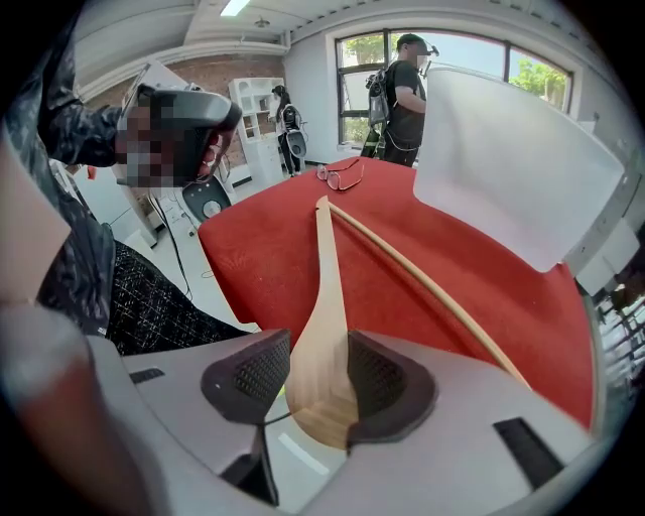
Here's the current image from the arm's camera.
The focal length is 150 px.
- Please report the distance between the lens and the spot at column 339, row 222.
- About 0.235 metres.
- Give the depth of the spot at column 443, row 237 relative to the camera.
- About 0.203 metres.
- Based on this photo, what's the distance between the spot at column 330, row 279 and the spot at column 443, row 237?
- About 0.205 metres.
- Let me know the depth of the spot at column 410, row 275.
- About 0.155 metres.
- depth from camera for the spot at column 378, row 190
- About 0.318 metres.
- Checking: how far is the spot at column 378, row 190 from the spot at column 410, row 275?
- About 0.237 metres.
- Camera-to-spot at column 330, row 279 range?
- About 0.133 metres.
